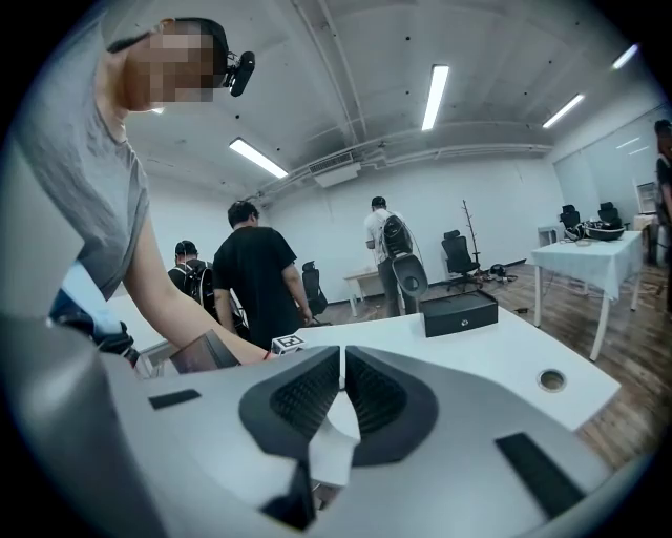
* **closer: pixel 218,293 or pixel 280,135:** pixel 218,293
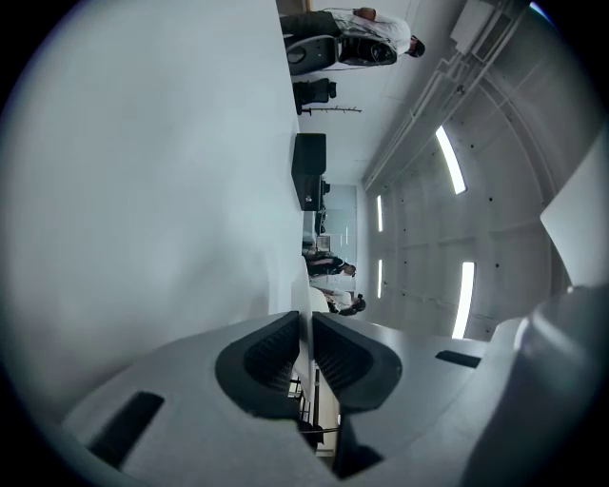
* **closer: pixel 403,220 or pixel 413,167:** pixel 413,167
